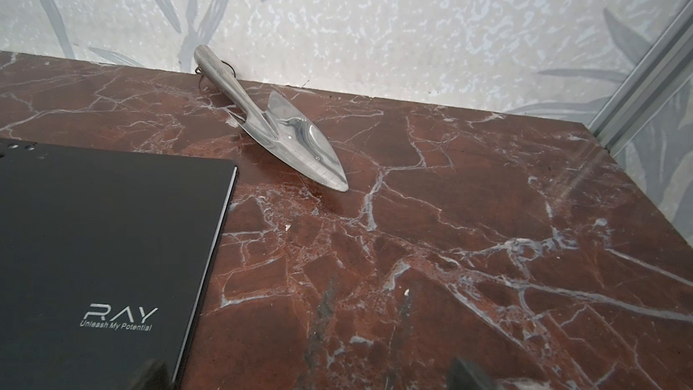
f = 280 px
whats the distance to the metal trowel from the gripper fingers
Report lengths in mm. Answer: 238 mm
